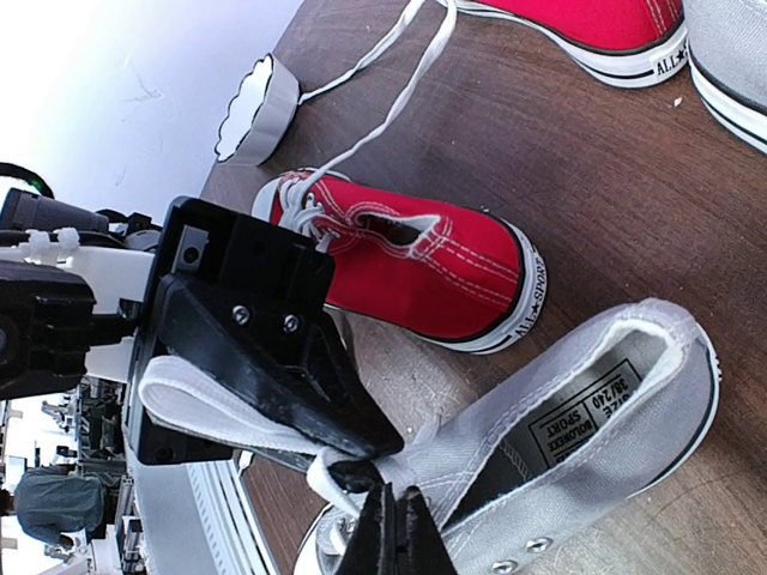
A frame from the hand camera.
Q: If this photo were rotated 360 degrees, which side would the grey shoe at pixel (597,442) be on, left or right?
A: right
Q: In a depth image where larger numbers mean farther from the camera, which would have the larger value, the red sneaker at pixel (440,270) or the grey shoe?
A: the red sneaker
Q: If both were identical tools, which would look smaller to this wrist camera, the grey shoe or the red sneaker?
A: the red sneaker
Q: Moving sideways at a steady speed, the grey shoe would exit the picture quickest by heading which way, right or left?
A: right
